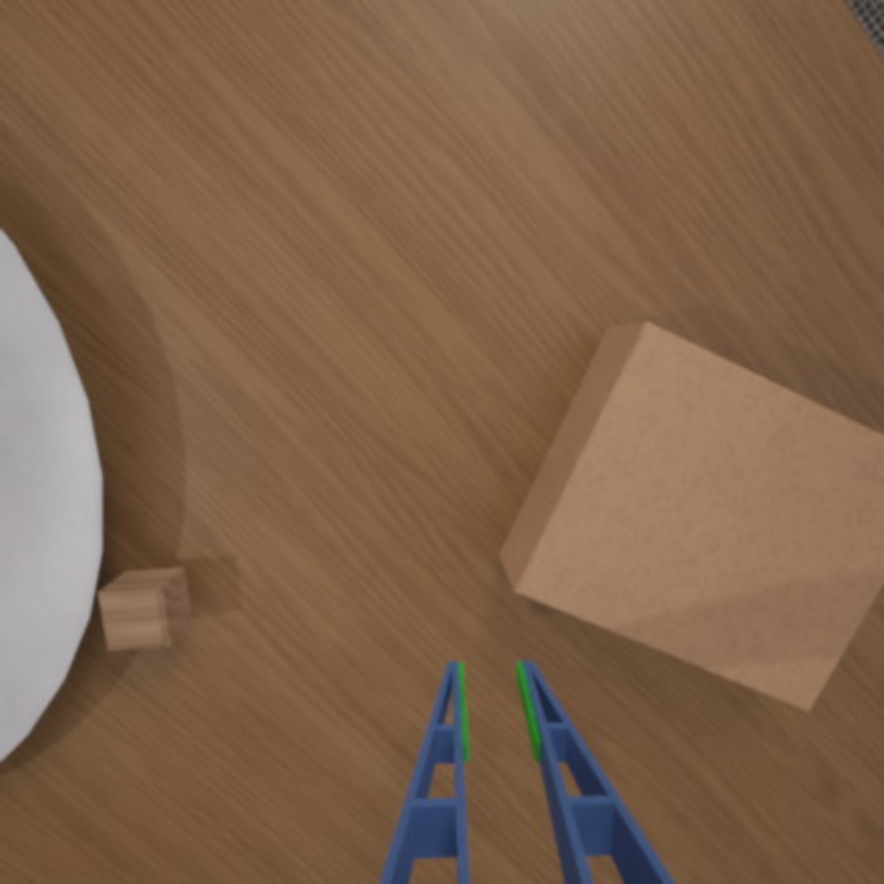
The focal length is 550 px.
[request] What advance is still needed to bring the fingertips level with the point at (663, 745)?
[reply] About 3.0 centimeters along the axis.
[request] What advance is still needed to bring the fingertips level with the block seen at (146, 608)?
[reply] About 0.6 centimeters along the axis.
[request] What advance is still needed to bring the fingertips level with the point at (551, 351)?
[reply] About 3.3 centimeters along the axis.
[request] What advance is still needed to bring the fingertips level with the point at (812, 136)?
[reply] About 3.9 centimeters along the axis.
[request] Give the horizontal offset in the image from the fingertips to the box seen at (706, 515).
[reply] Roughly 5.9 centimeters right for the box seen at (706, 515).
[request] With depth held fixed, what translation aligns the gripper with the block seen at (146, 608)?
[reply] Correction is 9.9 centimeters left and 1.6 centimeters up.
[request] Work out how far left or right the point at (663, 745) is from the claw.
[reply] Maybe 6.5 centimeters right.
